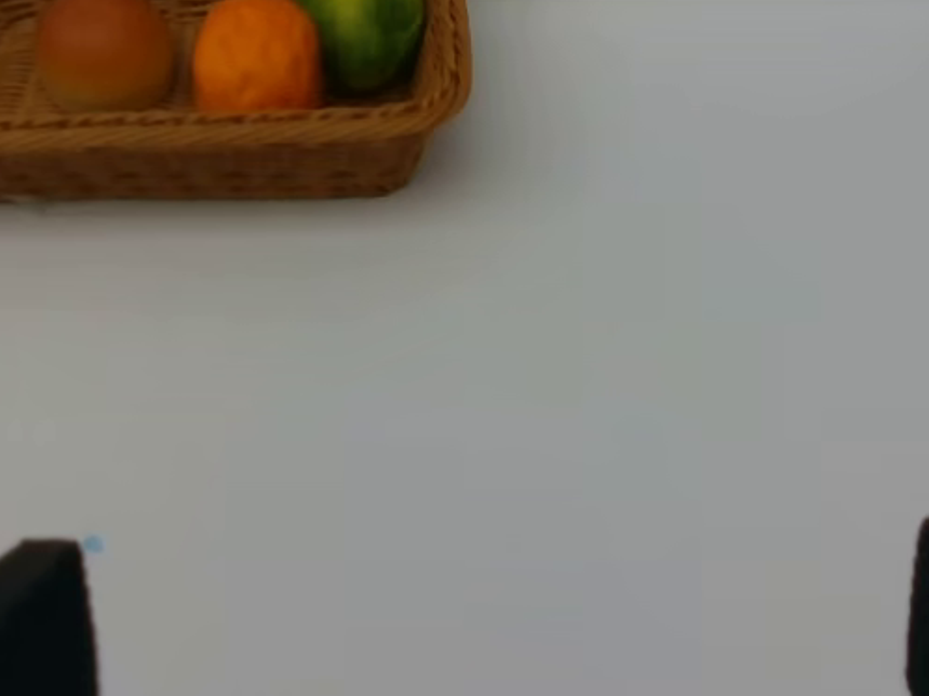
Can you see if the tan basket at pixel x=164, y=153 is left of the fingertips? Yes.
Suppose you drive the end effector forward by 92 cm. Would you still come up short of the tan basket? No.
